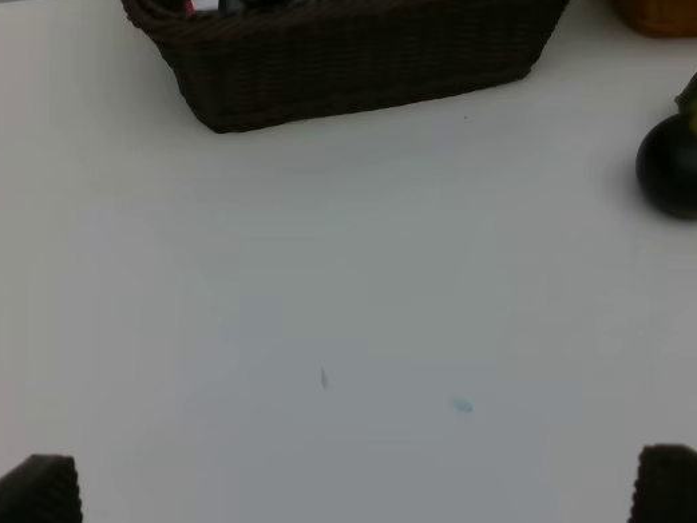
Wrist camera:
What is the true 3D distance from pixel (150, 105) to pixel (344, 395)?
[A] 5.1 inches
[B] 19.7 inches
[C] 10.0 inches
[C]
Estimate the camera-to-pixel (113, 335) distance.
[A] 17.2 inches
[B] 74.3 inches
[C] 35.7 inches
[A]
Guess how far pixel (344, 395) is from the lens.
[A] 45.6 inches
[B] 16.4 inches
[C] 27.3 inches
[B]
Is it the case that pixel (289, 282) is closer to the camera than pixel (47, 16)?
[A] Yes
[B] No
[A]
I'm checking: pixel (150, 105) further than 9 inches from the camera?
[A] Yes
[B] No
[A]
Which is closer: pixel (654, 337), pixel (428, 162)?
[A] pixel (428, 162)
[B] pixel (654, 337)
[B]
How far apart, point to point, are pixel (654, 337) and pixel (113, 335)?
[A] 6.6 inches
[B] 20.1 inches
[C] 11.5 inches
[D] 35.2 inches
[C]
